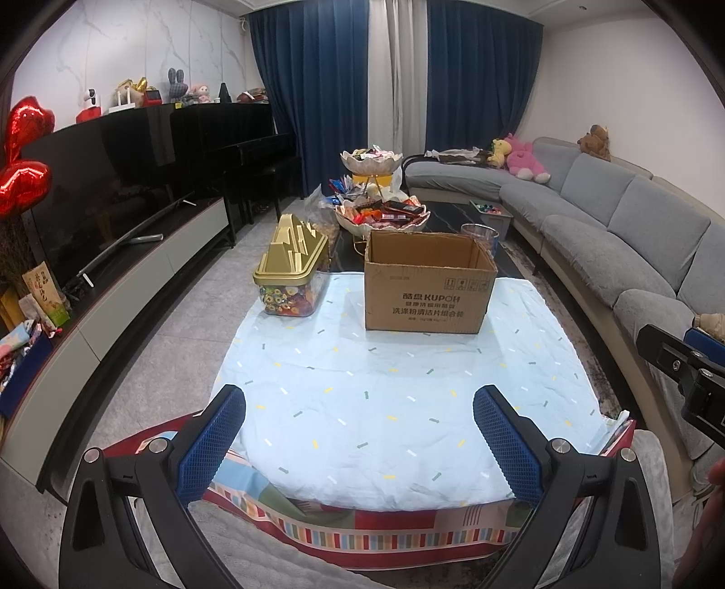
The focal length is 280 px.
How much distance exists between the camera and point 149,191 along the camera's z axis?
1.211 meters

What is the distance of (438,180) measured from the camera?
1.887 metres

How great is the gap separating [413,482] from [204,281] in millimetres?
1616

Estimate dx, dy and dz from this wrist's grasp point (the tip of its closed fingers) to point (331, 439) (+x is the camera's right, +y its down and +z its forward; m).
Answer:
(-0.040, 0.153, 0.235)

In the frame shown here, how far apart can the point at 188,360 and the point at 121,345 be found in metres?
0.341

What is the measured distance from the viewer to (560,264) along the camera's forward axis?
1.147 metres

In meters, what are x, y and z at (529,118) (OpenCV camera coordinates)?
(1.830, -2.042, 2.063)

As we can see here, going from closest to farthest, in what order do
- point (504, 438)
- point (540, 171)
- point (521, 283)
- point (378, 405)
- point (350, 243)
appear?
point (504, 438) → point (378, 405) → point (521, 283) → point (350, 243) → point (540, 171)

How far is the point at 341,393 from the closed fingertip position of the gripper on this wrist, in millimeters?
320

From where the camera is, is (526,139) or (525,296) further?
(526,139)

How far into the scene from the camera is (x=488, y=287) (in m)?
0.453

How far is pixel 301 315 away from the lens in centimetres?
58.1

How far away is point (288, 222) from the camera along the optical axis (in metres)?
0.545

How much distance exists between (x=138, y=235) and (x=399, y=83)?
2538 millimetres

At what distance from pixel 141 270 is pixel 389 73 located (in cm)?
258.4

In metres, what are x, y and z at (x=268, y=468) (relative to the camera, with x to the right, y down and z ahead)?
(-0.126, 0.222, 0.326)

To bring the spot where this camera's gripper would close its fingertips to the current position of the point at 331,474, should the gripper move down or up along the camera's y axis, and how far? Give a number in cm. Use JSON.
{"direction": "down", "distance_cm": 18.6}

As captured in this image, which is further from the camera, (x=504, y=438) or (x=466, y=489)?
(x=466, y=489)

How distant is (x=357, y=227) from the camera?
0.717m

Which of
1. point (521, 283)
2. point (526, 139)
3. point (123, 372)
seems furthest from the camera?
point (526, 139)

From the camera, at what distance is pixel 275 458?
339mm

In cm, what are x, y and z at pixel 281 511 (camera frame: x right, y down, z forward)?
(-10.8, 28.1, 30.0)

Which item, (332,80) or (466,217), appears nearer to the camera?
(466,217)

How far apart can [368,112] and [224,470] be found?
283.0cm

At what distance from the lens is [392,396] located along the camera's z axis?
0.424 meters

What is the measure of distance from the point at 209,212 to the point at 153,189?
1.386 ft

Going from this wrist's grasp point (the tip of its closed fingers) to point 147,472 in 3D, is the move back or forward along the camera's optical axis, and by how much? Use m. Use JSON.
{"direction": "back", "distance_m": 0.081}
